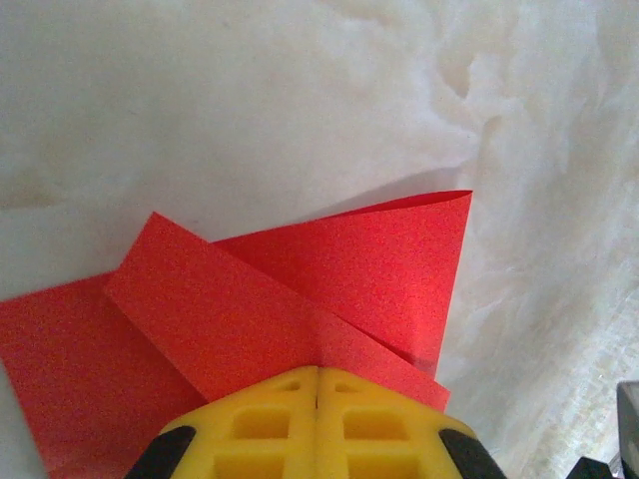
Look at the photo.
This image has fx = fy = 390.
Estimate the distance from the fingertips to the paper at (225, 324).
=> Approximately 1.3 inches.
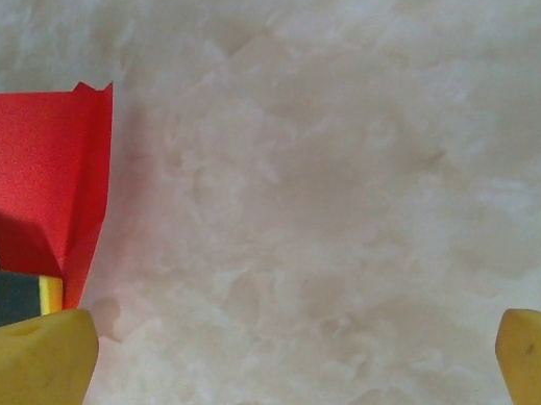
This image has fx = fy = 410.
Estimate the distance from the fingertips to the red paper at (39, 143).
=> Approximately 8.0 inches.
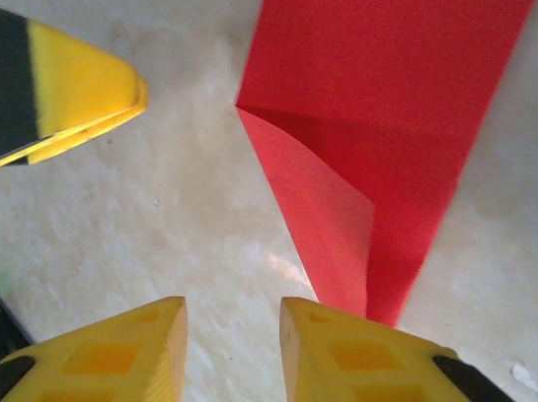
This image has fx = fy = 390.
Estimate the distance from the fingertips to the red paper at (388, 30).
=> Approximately 4.6 inches.
